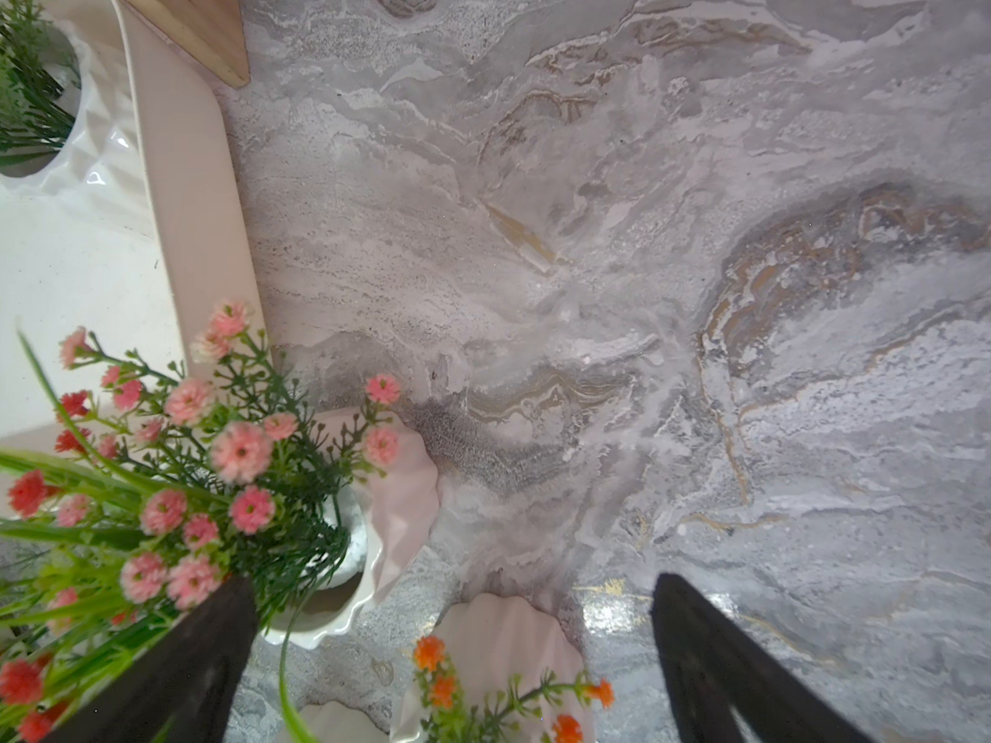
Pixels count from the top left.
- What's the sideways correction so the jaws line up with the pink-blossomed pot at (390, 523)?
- Estimate: 2.5 cm to the left.
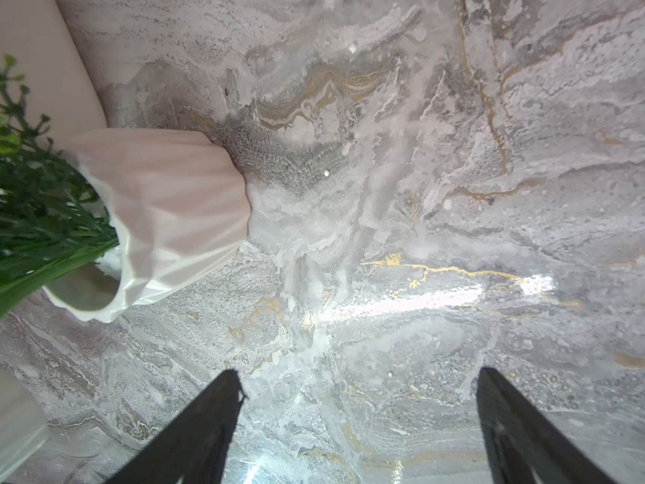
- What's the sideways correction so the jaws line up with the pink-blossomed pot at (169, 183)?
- Estimate: 9.2 cm to the left.
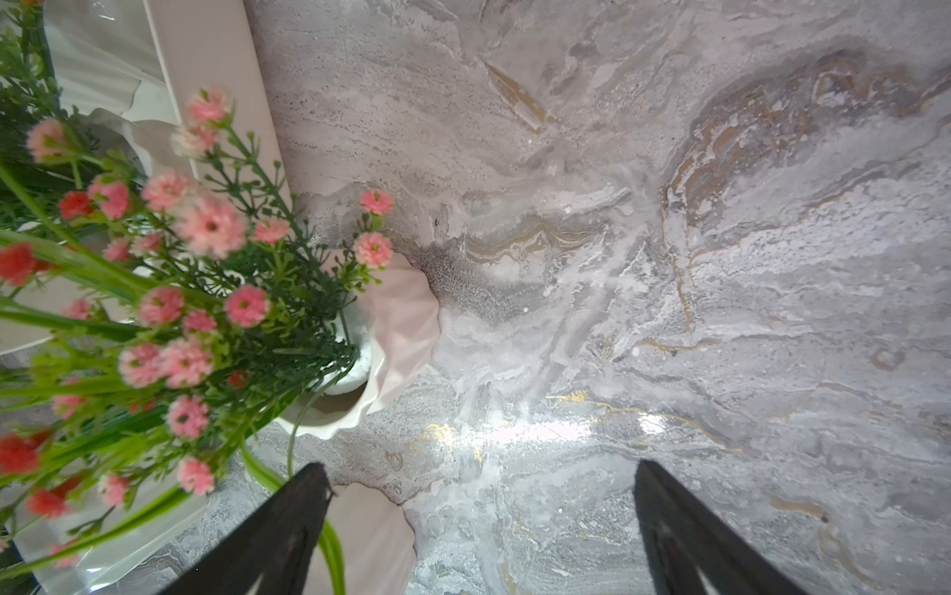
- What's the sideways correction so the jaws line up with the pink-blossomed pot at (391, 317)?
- Estimate: 4.3 cm to the left.
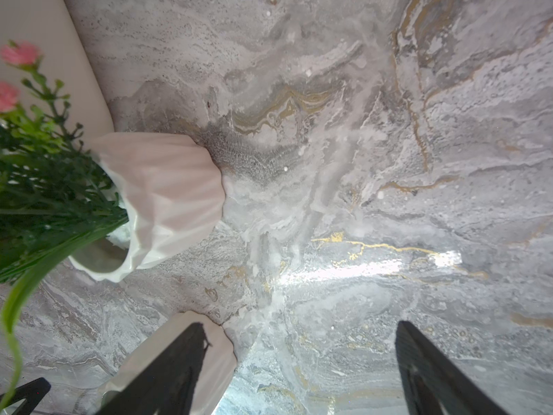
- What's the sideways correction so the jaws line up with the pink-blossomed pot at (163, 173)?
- Estimate: 8.5 cm to the left.
